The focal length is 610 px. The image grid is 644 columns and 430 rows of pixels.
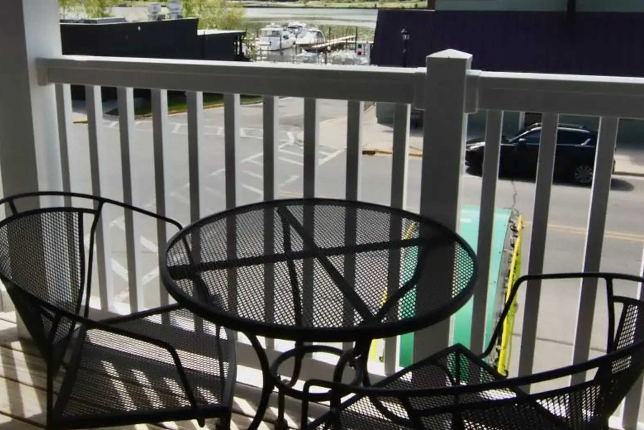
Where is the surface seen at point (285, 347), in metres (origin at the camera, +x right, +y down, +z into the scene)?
(-0.14, 0.46, 2.25)

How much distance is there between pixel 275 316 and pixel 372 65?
89 cm

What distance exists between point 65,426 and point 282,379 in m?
0.74

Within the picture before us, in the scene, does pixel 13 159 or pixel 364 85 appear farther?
pixel 13 159

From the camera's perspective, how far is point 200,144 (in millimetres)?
2024

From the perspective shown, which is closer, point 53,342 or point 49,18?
point 53,342

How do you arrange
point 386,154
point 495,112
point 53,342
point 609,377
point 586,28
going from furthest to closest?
point 586,28, point 386,154, point 495,112, point 53,342, point 609,377

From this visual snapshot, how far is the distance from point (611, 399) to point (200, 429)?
1295 mm

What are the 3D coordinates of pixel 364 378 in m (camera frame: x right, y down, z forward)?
(0.10, 0.38, 1.52)

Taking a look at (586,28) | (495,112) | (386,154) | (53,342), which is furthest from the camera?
(586,28)

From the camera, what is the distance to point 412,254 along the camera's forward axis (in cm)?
158

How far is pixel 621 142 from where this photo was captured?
1.79 metres

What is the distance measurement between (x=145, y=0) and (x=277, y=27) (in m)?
0.55

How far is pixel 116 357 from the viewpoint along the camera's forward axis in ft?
5.17

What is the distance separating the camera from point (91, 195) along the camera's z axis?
189 cm

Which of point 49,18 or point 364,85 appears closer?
point 364,85

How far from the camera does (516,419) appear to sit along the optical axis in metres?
1.06

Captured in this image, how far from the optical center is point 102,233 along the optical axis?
210 cm

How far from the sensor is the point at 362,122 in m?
1.83

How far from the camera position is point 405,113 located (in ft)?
5.85

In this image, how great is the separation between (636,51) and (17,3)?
90.8 inches

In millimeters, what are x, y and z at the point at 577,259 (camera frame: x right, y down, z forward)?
(3071, 497, 7722)

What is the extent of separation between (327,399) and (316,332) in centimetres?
12
